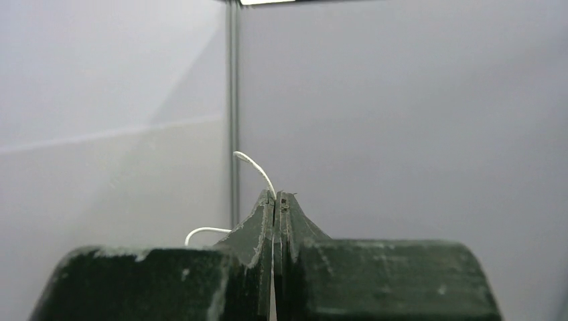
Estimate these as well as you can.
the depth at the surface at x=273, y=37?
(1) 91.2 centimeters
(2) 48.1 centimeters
(1) 91.2 centimeters
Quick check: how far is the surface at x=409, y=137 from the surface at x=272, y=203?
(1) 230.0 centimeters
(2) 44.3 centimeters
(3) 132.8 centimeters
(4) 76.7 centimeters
(4) 76.7 centimeters
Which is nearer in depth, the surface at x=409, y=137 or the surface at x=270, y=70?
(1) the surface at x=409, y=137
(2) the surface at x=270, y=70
(1) the surface at x=409, y=137
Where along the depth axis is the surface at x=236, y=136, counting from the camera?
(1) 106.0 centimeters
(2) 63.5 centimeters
(1) 106.0 centimeters
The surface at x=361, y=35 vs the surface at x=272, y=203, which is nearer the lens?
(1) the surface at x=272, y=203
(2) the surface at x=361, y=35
(1) the surface at x=272, y=203
